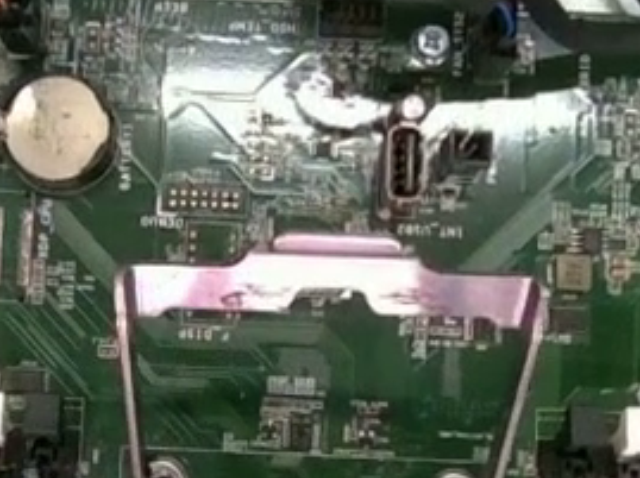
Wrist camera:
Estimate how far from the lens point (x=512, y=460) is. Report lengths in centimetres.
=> 17.9
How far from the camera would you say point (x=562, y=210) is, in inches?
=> 7.4
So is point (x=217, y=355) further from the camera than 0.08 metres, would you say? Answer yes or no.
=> yes
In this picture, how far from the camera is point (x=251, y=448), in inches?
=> 6.9
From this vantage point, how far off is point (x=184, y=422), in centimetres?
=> 17.6
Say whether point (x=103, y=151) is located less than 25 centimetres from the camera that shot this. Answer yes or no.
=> yes
